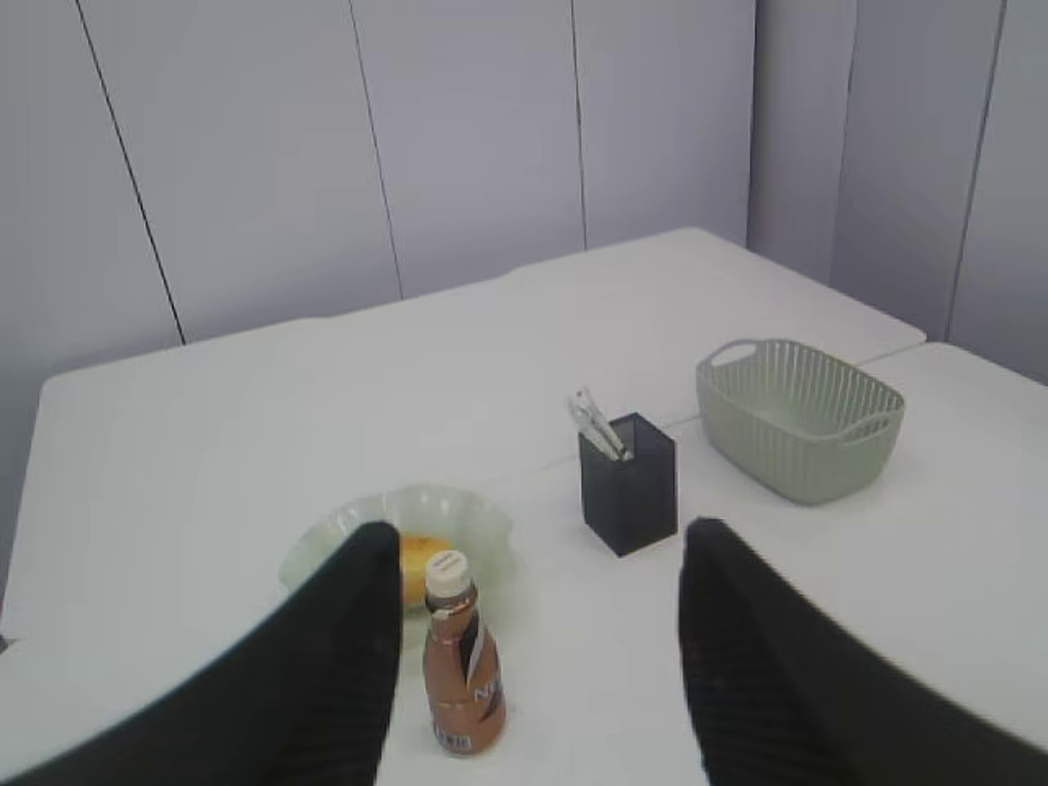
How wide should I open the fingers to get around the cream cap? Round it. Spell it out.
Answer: Three centimetres
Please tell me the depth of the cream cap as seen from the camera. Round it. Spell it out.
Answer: Fifty-four centimetres
